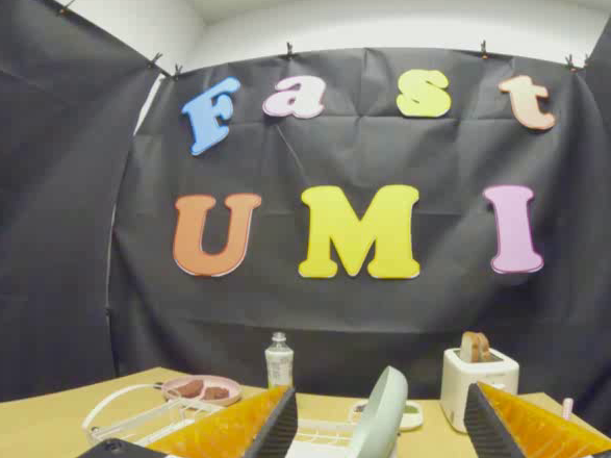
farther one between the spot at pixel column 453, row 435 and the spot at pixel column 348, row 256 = spot at pixel column 348, row 256
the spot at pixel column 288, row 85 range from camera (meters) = 1.195
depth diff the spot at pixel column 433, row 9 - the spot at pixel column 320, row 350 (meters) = 0.364
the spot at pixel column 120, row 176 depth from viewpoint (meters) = 1.180
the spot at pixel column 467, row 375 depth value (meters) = 0.495
